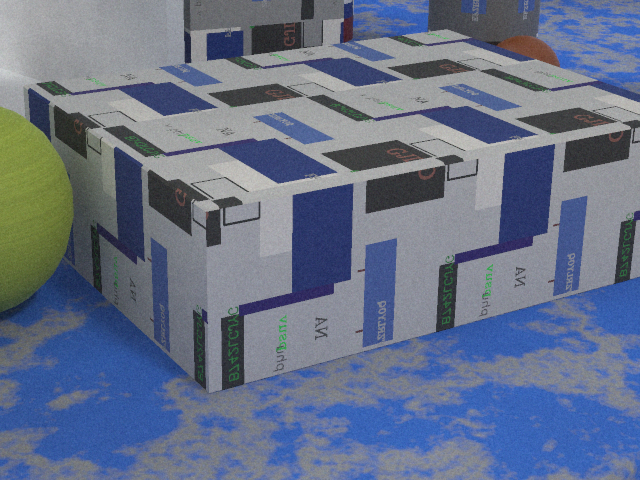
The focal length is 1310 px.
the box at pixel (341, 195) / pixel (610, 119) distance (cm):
12.0
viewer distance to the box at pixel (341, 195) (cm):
39.8
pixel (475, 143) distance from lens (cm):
43.4
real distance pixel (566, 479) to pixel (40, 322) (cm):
18.6
